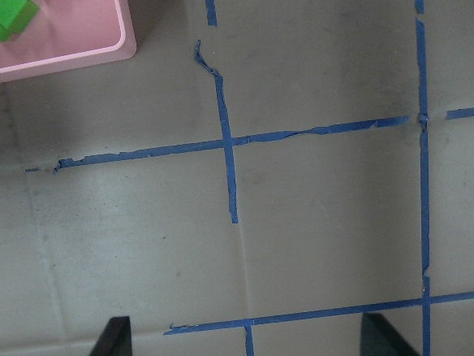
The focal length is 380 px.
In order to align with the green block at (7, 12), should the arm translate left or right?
Left
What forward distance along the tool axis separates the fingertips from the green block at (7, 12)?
255 mm
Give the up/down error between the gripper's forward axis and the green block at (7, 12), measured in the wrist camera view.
220 mm up
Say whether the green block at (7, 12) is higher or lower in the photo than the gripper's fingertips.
Higher
